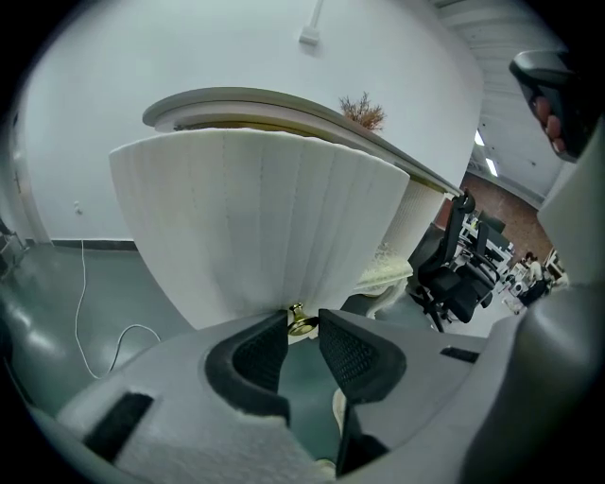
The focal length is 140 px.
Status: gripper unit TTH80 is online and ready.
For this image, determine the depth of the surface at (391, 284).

46.9 cm

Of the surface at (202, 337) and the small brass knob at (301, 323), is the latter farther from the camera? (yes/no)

yes

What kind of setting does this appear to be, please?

An indoor office or workspace

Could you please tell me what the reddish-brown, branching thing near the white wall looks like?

It looks like a dried plant or a bunch of twigs.

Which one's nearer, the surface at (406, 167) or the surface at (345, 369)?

the surface at (345, 369)

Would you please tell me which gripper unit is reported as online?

The gripper unit reported as online is TTH80.

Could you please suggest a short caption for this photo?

Gripper reaching toward a shiny metal fitting

